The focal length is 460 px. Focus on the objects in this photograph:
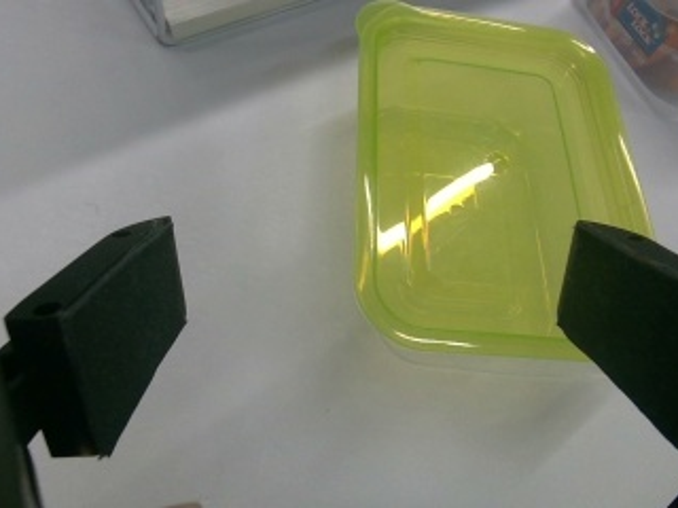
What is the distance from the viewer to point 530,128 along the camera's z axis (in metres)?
0.188

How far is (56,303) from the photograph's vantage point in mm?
67

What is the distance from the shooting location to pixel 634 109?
26.7 cm

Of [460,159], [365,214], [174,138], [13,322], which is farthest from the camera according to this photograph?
[174,138]

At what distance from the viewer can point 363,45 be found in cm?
19.0

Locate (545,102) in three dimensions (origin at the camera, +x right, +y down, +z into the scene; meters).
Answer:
(0.088, -0.064, 0.194)

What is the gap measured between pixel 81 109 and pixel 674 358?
240 millimetres

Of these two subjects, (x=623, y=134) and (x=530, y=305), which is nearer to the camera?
(x=530, y=305)

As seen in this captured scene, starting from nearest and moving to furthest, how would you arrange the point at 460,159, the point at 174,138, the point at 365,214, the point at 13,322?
the point at 13,322
the point at 365,214
the point at 460,159
the point at 174,138

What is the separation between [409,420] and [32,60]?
241 mm

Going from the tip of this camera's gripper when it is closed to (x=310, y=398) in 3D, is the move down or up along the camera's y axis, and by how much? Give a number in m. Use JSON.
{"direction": "down", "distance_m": 0.053}

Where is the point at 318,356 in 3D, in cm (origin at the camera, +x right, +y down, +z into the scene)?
(-0.8, 4.1, 18.1)

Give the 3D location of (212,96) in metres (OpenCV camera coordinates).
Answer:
(-0.063, -0.078, 0.228)

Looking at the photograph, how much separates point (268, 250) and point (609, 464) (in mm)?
161

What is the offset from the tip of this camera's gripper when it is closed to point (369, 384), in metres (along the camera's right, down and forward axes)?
(0.002, 0.049, 0.068)

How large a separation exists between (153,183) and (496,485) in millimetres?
186

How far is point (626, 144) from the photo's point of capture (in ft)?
0.602

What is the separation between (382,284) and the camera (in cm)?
15.1

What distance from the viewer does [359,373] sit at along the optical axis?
18.1cm

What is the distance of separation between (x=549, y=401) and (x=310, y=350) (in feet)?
0.326

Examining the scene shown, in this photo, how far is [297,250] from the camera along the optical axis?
0.654 ft

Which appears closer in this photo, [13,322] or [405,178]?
[13,322]

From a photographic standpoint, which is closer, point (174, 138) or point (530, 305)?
point (530, 305)

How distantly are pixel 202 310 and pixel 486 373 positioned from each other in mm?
117

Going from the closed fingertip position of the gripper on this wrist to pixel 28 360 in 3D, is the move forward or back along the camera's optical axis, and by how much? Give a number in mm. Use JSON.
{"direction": "back", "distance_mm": 46}

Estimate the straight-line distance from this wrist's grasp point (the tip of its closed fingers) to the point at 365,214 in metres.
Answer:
0.046

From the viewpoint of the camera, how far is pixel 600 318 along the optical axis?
91 millimetres
